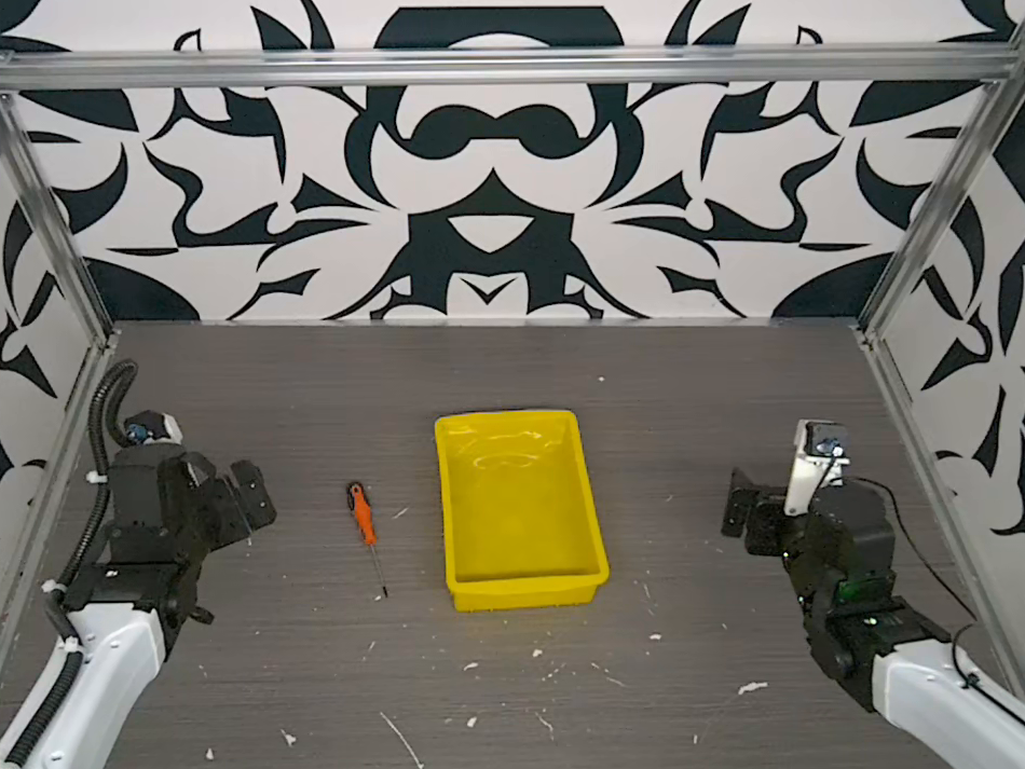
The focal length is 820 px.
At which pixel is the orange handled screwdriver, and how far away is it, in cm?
(366, 522), 100.3 cm
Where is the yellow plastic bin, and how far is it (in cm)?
(521, 517), 102.5 cm
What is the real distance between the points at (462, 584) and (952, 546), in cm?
63.7
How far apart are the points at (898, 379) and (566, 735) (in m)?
0.771
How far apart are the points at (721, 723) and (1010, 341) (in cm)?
57.9
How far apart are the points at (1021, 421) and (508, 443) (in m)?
0.608
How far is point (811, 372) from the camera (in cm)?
120.6
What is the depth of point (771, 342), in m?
1.250
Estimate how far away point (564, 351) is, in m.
1.239
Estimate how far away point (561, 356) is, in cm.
123.9
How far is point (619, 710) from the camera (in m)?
0.880
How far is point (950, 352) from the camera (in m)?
1.109
